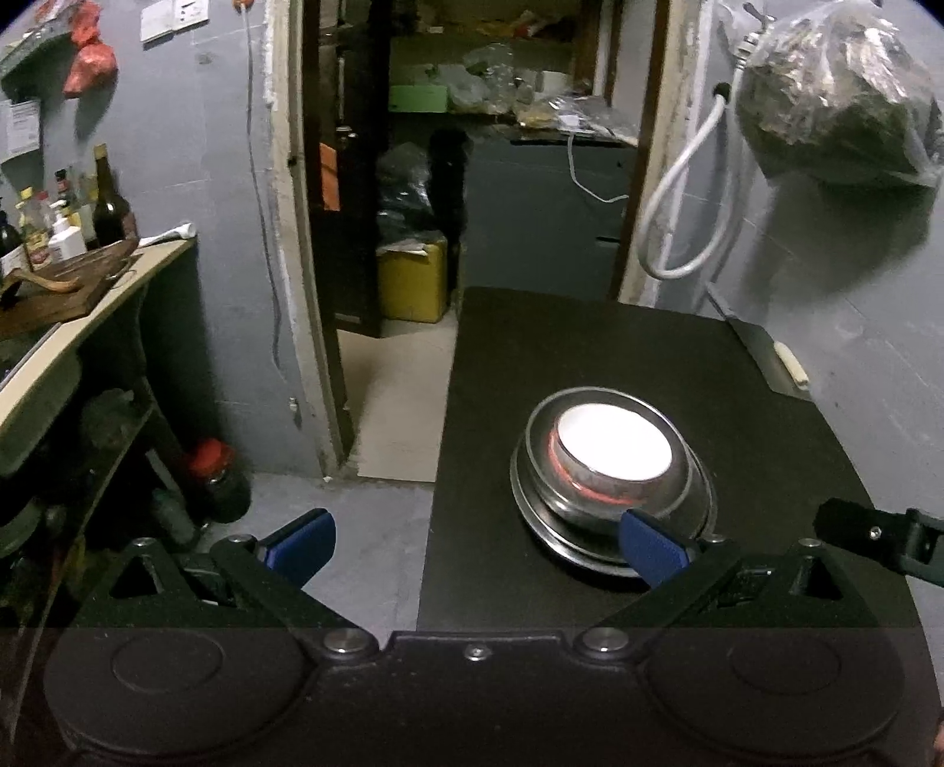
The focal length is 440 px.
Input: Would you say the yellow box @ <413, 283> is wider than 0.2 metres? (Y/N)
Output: Y
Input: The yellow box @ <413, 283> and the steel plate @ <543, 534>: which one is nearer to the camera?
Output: steel plate
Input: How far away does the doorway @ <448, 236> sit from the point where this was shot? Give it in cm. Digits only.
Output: 170.1
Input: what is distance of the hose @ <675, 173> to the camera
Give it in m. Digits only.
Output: 0.573
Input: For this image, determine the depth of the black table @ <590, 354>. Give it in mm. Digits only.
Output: 497
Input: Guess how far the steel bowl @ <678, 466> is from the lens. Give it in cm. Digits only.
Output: 29.5
